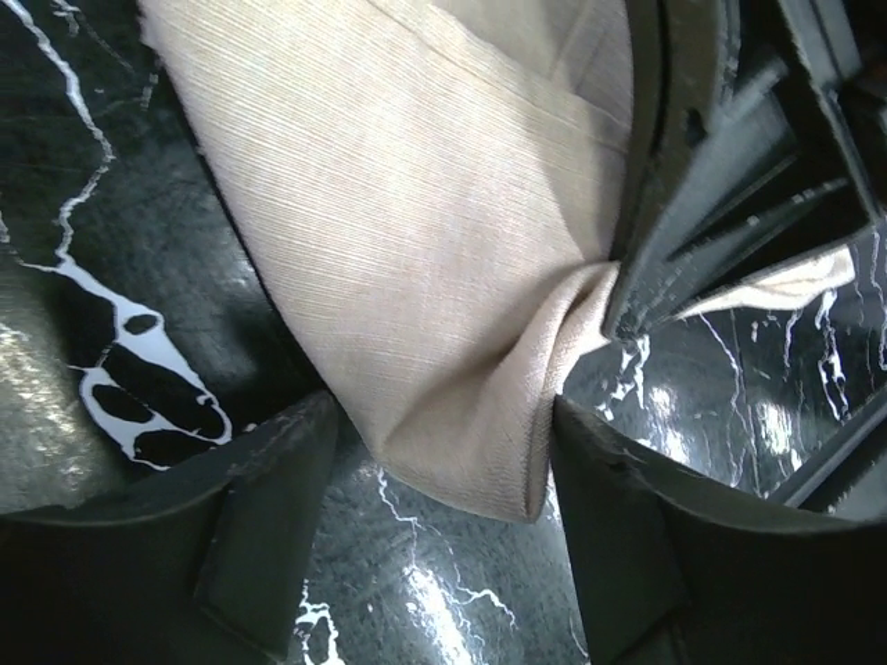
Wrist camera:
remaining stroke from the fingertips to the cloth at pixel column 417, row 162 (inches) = 2.0
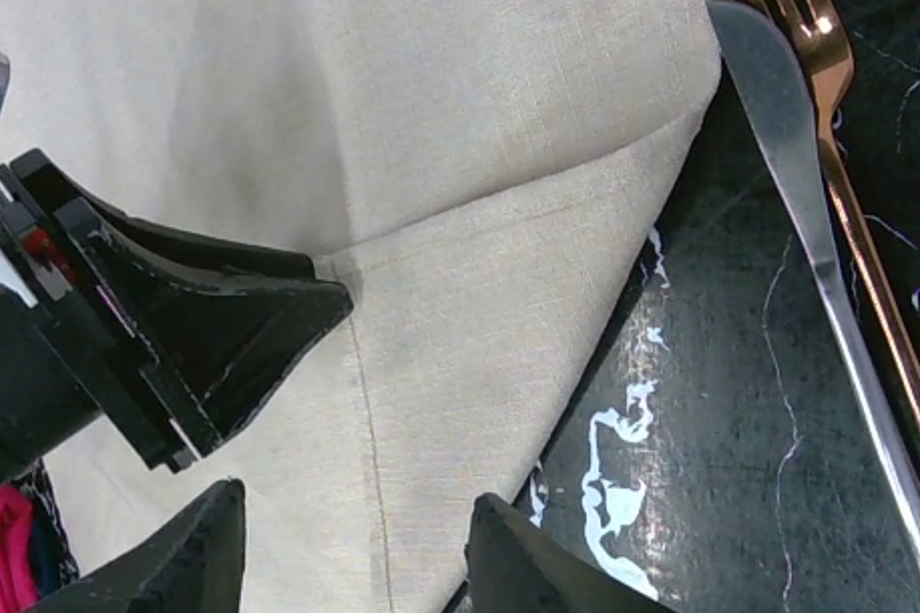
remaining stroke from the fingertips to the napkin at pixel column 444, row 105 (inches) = 7.0
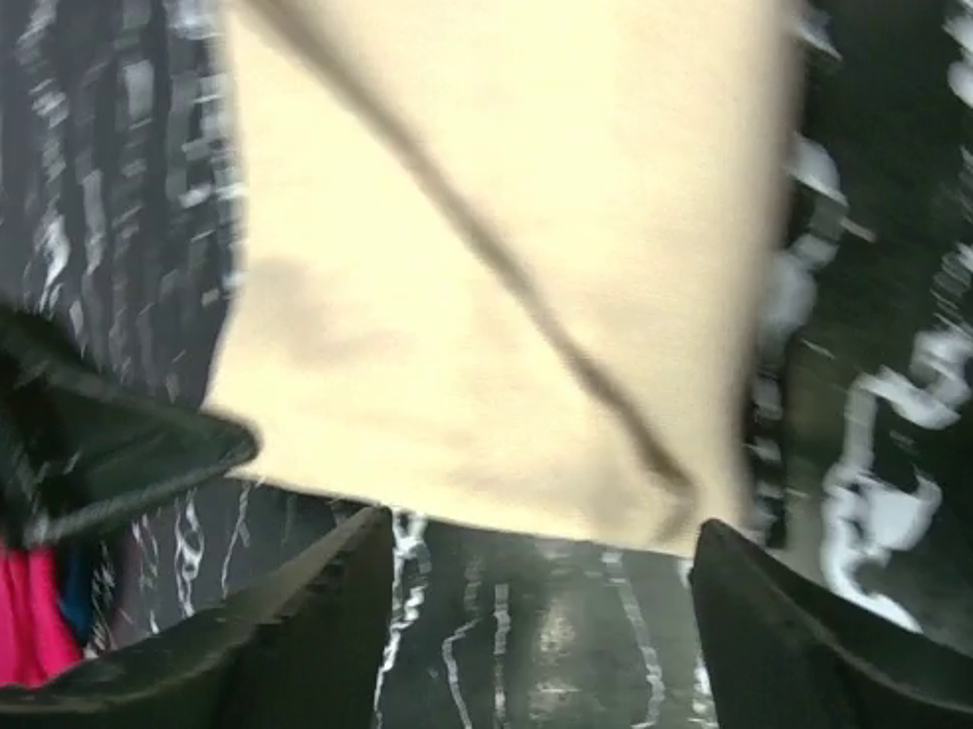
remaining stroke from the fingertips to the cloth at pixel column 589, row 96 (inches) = 5.2
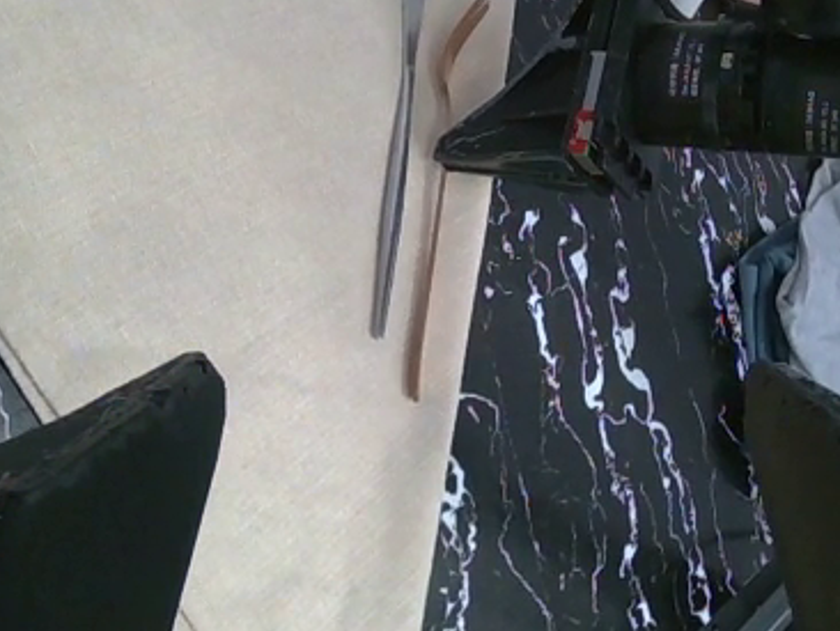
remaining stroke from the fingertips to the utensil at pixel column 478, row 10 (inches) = 13.5
